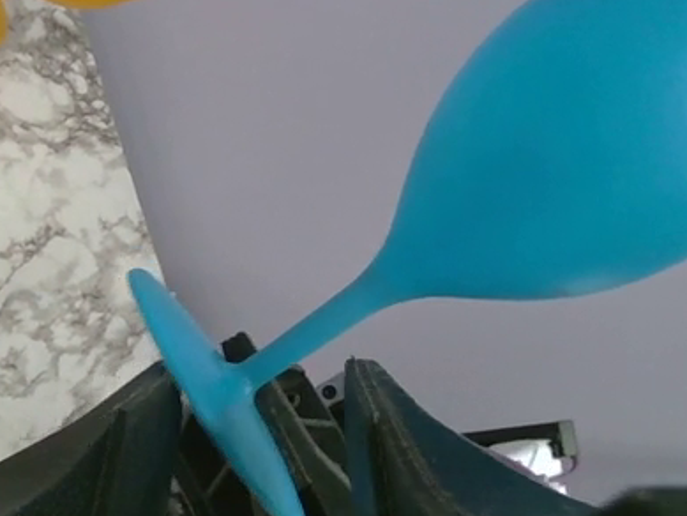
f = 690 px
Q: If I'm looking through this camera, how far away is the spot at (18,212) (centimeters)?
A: 58.8
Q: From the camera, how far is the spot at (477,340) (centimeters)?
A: 80.9
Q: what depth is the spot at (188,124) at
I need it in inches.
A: 31.4
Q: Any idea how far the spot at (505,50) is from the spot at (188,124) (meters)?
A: 0.684
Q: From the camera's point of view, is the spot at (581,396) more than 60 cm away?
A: yes
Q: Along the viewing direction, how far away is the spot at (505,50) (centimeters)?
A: 15.8
